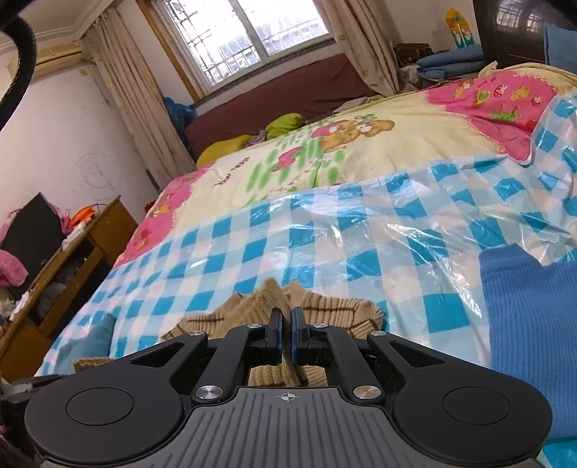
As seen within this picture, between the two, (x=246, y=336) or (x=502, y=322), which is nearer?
(x=246, y=336)

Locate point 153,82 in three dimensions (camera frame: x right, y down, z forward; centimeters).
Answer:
(-127.8, -155.5, 193.0)

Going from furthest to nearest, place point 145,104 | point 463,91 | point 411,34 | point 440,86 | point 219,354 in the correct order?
point 145,104, point 411,34, point 440,86, point 463,91, point 219,354

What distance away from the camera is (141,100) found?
1925 mm

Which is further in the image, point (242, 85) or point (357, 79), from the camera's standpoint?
point (242, 85)

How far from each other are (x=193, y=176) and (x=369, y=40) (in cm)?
154.0

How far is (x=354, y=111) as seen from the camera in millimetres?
1059

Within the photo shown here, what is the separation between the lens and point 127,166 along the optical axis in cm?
214.4

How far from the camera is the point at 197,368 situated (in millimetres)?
75

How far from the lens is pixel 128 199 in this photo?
2.13 metres

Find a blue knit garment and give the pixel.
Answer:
(534, 324)

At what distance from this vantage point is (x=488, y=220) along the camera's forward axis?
0.33 m

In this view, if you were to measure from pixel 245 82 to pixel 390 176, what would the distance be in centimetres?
200.1

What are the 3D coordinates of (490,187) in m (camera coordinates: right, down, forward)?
(0.369, -0.111, 0.384)

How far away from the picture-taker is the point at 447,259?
332 millimetres

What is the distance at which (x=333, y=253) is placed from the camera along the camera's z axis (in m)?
0.46

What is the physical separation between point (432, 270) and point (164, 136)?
97.70 inches

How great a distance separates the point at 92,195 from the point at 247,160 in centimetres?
160.4
